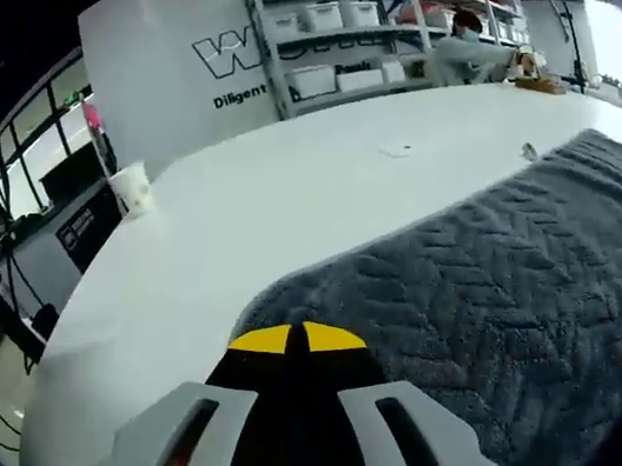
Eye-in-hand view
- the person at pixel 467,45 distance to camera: 98.8 cm.
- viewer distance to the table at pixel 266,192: 30.4 cm.
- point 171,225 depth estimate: 29.7 cm.
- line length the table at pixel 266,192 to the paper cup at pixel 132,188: 24.8 cm.
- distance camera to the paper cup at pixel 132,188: 33.9 cm.
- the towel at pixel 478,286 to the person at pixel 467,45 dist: 171.7 cm.
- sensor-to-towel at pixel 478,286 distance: 11.3 cm.
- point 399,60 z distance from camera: 214.5 cm.
